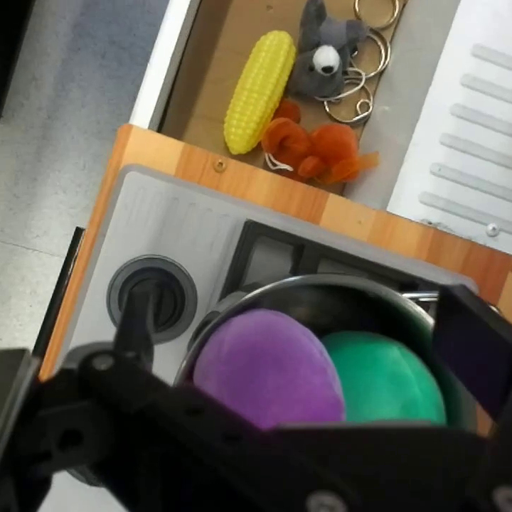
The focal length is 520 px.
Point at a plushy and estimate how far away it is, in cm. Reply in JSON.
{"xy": [330, 38], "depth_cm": 36.1}
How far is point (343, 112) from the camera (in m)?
0.381
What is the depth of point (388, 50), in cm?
37.8
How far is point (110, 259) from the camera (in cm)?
28.6
